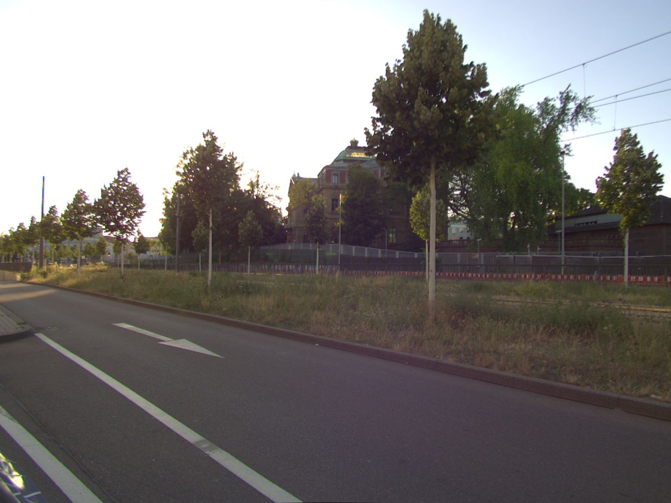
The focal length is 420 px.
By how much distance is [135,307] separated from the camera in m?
13.0

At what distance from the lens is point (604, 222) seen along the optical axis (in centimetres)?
5744

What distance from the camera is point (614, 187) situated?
1762cm

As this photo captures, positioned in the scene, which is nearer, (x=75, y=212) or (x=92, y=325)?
(x=92, y=325)

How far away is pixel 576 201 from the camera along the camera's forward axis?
220ft

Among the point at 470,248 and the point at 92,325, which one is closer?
the point at 92,325

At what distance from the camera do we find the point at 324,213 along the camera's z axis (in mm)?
32065

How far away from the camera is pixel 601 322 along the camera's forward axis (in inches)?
284

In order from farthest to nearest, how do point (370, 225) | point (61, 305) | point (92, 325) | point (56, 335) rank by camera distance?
point (370, 225) > point (61, 305) > point (92, 325) > point (56, 335)

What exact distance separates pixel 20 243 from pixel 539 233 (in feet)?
203

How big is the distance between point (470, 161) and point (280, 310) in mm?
5562

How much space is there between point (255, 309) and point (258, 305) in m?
0.19

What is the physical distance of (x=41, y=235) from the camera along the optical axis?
36471 mm

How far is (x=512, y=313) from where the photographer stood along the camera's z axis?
26.5 feet

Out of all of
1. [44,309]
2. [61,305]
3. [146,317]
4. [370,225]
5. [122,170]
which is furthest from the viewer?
[370,225]

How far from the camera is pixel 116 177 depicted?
22.7m

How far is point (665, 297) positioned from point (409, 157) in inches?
529

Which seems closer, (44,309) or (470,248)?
(44,309)

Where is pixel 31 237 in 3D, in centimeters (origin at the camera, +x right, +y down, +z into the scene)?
(-3242, -151, 4418)

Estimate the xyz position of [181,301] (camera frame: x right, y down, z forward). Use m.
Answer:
(-5.13, 1.60, 13.87)

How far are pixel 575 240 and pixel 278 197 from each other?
145ft

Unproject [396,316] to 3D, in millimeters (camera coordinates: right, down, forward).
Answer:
(1386, 1445, 9628)

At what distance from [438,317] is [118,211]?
19.4 m
